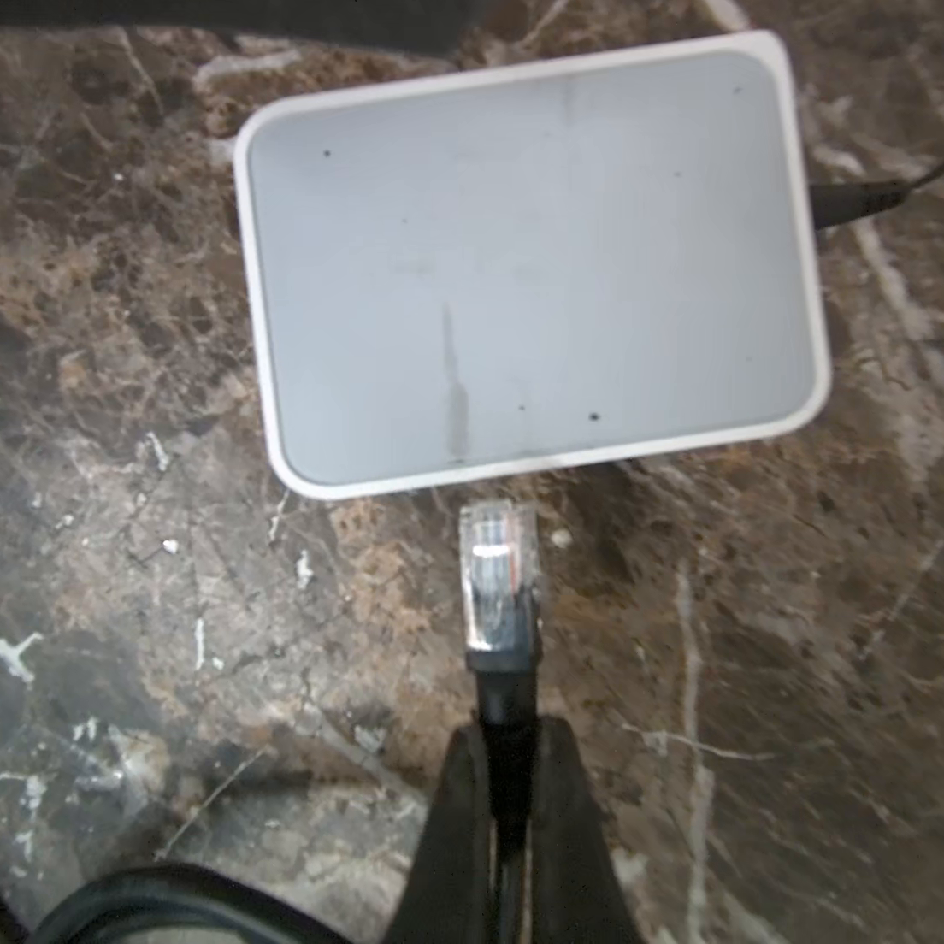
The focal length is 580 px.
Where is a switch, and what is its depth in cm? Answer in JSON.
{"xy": [531, 265], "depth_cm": 10.9}
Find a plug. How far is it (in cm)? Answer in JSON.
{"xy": [497, 566], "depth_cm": 9.2}
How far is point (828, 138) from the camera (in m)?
0.128
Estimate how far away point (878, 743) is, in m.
0.126
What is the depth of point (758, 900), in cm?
12.5
